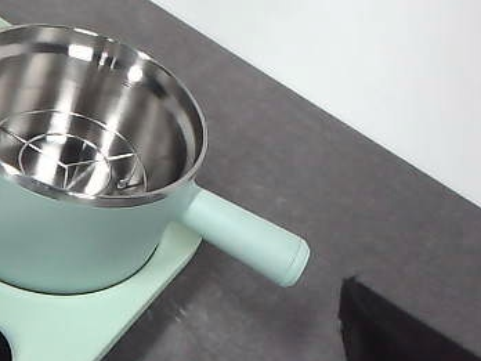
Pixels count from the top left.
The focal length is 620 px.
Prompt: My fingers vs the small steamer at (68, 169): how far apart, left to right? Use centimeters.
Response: Approximately 6.2 cm to the left.

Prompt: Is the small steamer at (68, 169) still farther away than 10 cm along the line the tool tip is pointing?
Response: yes

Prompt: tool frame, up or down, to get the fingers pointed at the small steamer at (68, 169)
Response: You'd move down.

